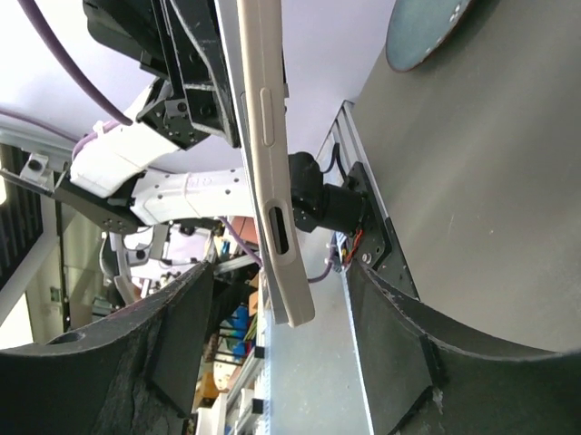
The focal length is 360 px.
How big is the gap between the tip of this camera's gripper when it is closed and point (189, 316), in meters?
0.050

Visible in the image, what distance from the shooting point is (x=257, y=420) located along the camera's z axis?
727mm

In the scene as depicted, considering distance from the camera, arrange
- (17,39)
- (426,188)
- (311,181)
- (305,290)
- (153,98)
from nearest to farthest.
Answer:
(305,290)
(153,98)
(426,188)
(311,181)
(17,39)

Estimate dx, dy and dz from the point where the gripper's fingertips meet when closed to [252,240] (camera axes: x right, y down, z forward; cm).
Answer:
(-9.2, 3.1, 75.7)

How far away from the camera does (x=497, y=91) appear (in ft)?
1.045

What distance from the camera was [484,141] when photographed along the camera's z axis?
32.0cm

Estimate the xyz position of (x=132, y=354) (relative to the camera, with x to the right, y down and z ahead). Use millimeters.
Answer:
(-31, 27, 70)

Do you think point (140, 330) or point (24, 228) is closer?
point (140, 330)

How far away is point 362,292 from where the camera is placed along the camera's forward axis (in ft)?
0.385

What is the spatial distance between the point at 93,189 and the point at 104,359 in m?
0.450

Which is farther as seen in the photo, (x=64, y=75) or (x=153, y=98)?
(x=64, y=75)

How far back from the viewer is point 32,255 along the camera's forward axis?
4.112 meters

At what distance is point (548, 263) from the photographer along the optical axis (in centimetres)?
23.5

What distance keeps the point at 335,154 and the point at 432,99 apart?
0.284 metres

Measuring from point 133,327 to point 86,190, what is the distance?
439 millimetres

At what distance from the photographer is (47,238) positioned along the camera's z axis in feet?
13.682

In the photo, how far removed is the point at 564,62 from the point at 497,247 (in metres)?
0.146

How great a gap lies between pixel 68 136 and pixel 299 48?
513mm

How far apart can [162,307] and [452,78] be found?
1.329 ft

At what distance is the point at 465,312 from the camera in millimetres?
294

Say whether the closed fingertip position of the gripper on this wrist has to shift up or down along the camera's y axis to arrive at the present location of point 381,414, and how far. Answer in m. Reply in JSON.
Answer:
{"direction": "down", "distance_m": 0.032}

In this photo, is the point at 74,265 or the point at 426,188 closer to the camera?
the point at 426,188

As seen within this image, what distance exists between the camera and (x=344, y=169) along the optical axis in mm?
635

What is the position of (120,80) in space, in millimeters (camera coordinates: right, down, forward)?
(-310, -257, 643)

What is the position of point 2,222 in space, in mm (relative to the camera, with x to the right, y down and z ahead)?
(-3026, 21, 3691)

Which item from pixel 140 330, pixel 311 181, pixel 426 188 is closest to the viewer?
pixel 140 330

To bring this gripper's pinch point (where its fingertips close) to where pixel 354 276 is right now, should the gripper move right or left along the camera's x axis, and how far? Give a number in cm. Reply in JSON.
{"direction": "right", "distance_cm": 2.7}
